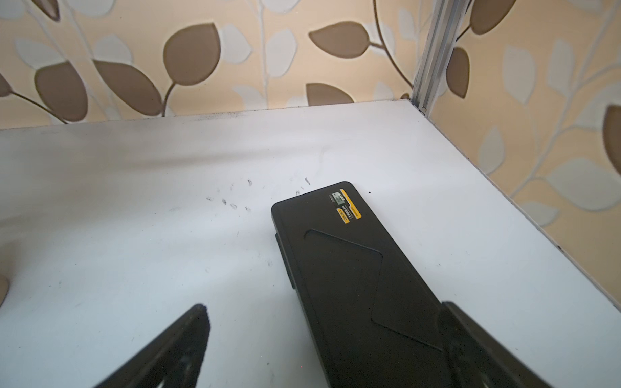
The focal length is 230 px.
point (434,192) camera distance:
28 cm
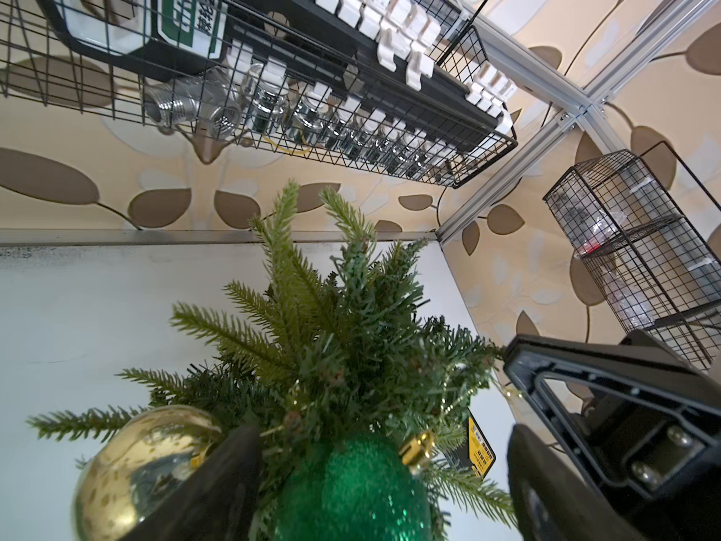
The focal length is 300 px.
point (61,229) camera distance:
45 cm
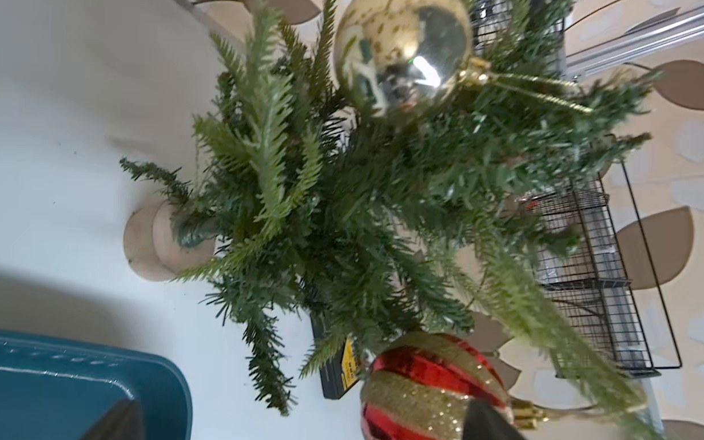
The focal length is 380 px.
point (239,397) camera distance:
45 cm
